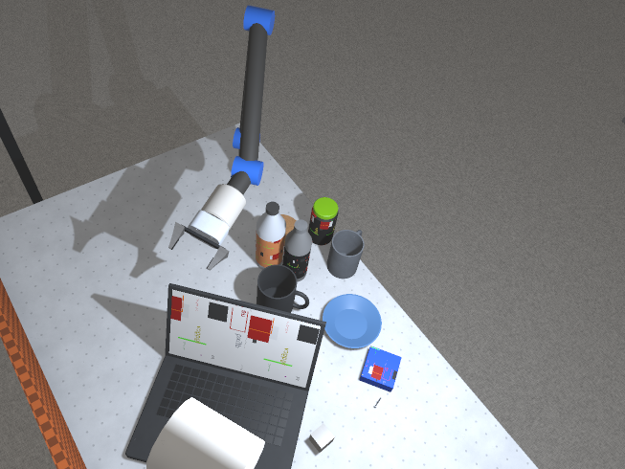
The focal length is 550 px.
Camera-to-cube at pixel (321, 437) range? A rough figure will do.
1.1 m

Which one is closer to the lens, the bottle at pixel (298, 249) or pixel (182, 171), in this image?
the bottle at pixel (298, 249)

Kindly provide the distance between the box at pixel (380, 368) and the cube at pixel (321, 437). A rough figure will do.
0.2 m

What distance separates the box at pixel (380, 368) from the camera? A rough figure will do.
1.2 m

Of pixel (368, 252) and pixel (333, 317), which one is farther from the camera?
pixel (368, 252)

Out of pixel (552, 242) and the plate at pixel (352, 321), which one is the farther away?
pixel (552, 242)

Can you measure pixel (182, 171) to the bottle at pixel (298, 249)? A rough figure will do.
0.5 m

